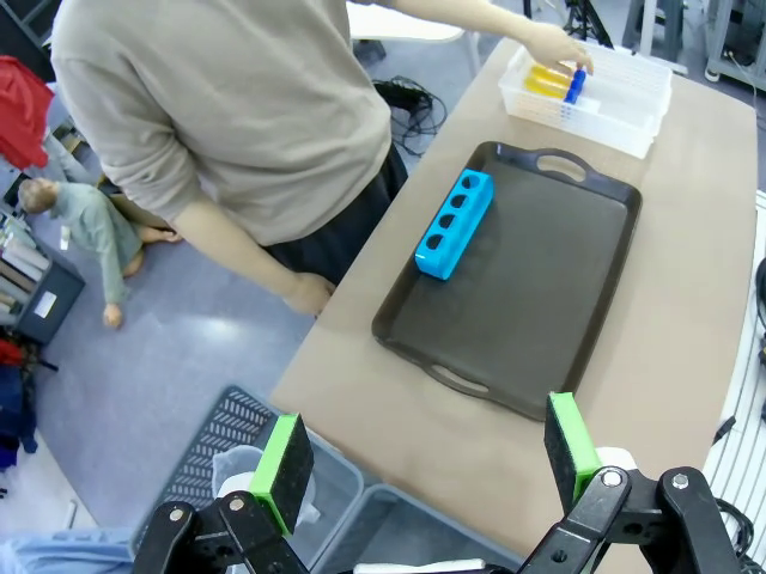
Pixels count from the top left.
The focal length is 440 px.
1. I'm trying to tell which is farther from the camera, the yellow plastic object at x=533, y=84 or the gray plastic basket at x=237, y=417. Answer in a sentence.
Of the yellow plastic object at x=533, y=84 and the gray plastic basket at x=237, y=417, the more remote from the camera is the yellow plastic object.
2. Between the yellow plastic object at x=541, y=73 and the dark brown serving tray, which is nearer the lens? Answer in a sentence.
Of the yellow plastic object at x=541, y=73 and the dark brown serving tray, the one nearer the lens is the dark brown serving tray.
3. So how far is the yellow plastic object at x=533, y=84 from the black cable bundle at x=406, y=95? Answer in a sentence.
Taking depth into account, the yellow plastic object at x=533, y=84 and the black cable bundle at x=406, y=95 are 1.446 meters apart.
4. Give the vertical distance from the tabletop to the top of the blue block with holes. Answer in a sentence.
Measured up from the tabletop, the highest point of the blue block with holes is at 0.062 meters.
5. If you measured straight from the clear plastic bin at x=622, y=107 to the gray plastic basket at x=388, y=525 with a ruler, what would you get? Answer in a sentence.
The actual distance between the clear plastic bin at x=622, y=107 and the gray plastic basket at x=388, y=525 is close to 0.808 meters.
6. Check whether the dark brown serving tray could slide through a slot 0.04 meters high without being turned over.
Yes
